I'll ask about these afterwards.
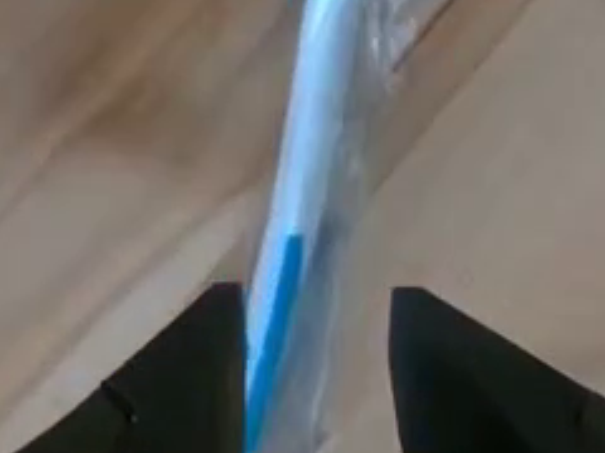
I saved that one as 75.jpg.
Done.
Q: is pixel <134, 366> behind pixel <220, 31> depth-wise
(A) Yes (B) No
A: B
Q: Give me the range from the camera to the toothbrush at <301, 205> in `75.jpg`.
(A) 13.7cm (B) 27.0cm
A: A
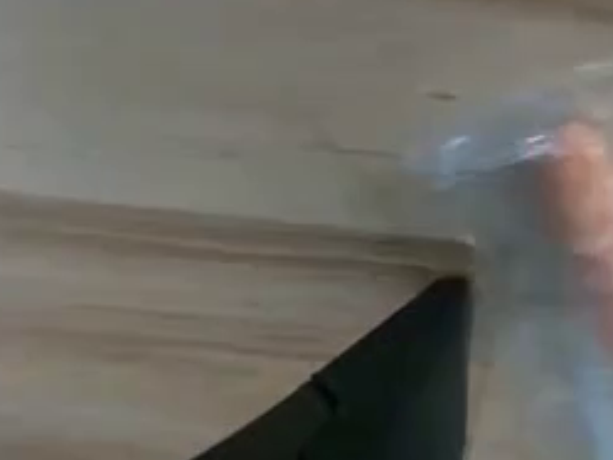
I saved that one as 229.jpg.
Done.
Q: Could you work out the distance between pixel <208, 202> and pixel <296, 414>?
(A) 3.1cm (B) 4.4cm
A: B
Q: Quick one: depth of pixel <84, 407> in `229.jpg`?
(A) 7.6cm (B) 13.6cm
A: B
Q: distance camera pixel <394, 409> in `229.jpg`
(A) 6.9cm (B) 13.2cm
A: A
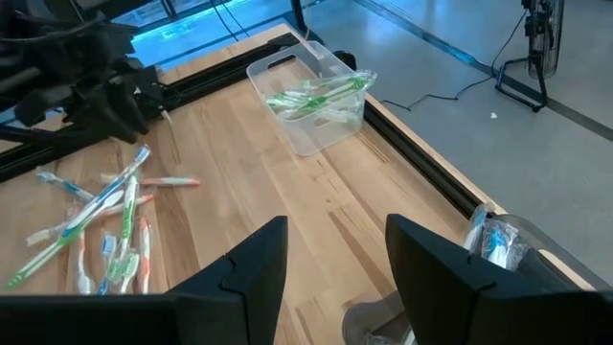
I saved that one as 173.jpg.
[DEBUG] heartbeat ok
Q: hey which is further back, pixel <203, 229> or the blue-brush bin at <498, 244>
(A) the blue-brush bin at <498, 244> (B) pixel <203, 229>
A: B
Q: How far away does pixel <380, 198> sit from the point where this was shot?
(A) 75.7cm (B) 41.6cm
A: B
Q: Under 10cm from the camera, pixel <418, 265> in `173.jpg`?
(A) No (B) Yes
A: B
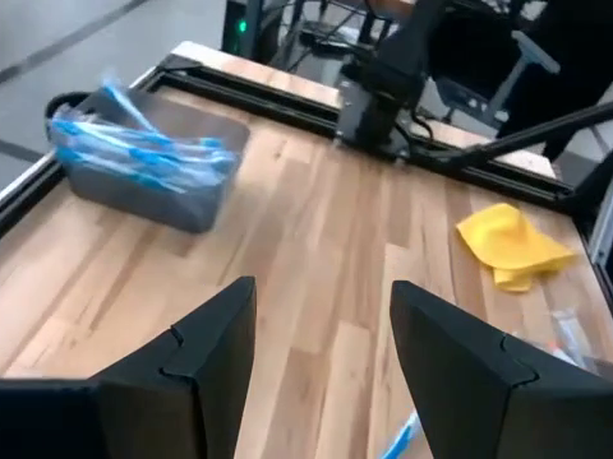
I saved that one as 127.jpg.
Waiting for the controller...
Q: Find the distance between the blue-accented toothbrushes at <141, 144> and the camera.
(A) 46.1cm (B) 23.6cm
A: A
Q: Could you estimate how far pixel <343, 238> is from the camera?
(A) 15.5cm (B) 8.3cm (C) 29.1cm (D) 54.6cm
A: D
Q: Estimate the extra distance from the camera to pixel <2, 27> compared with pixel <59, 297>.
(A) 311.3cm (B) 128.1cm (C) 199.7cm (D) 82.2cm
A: C
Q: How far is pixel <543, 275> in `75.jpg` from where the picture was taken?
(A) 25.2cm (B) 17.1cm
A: B
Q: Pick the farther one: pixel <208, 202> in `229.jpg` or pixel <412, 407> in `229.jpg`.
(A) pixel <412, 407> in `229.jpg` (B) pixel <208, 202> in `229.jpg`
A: B
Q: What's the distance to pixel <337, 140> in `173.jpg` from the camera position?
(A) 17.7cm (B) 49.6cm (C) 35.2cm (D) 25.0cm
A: B
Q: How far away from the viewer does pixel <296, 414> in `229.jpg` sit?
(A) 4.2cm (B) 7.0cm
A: B
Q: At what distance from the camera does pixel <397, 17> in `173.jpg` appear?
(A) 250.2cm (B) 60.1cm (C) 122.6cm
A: A
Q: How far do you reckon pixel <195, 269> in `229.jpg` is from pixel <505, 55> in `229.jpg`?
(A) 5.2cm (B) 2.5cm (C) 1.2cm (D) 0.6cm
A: A
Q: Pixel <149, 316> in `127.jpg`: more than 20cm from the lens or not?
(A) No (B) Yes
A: B
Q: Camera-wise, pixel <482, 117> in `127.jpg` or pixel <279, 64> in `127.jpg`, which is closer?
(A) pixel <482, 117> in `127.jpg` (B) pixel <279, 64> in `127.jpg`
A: A
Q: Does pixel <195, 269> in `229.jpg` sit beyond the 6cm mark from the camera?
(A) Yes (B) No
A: A
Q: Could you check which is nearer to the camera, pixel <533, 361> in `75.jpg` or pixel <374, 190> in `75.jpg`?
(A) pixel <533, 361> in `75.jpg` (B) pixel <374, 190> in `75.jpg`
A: A
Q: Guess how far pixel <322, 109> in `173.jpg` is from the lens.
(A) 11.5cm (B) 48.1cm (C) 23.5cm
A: B
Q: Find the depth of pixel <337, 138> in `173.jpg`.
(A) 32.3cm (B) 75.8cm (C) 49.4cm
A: C
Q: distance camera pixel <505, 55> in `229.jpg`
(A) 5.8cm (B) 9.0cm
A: B
